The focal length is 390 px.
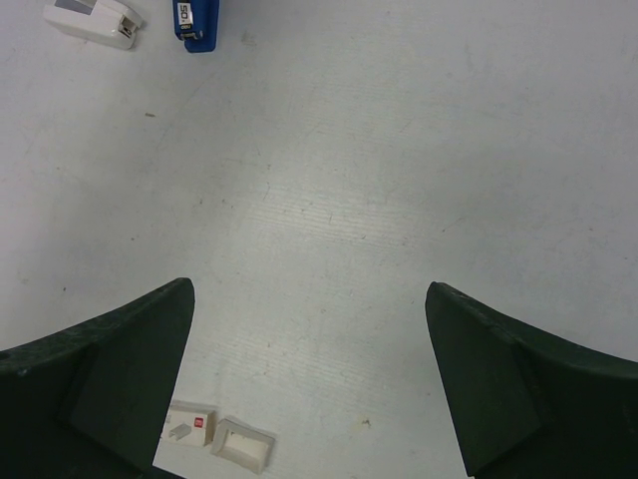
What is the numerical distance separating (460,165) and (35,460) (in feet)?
1.139

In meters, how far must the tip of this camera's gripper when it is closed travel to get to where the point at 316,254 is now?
0.219

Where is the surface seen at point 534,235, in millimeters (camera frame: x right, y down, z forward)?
(186, -3, 332)

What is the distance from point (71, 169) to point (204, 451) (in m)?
0.330

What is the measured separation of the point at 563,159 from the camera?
33.2cm

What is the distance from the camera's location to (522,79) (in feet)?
1.123

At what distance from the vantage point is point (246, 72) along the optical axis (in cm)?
39.4

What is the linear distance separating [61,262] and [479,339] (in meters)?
0.454

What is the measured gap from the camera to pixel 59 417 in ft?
0.229

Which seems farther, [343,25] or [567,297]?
[343,25]

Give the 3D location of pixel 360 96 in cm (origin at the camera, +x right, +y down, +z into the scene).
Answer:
(4.1, -13.4, 37.0)

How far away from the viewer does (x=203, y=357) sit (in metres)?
0.383

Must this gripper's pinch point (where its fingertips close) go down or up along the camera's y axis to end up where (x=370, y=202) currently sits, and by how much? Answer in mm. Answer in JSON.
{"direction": "up", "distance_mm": 52}

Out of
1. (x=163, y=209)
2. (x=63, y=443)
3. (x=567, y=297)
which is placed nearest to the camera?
(x=63, y=443)

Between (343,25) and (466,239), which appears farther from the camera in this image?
(343,25)

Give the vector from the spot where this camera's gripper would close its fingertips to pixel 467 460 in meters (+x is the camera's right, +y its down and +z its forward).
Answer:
(0.045, 0.044, -0.039)

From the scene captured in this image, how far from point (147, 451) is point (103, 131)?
1.332ft

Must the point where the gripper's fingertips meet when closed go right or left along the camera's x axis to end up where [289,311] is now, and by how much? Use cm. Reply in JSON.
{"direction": "left", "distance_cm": 2.3}

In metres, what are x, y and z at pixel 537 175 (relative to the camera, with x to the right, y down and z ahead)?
(0.190, -0.054, 0.335)

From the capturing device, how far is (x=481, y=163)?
13.56 inches

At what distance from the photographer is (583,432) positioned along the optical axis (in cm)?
6.3

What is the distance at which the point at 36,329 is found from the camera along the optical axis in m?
0.424

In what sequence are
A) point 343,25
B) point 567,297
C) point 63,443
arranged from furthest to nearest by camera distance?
point 343,25 → point 567,297 → point 63,443

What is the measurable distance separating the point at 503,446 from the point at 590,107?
34.6 centimetres

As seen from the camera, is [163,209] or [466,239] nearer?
[466,239]

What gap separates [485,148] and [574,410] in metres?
0.318

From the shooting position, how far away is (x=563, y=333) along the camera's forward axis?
32.3cm
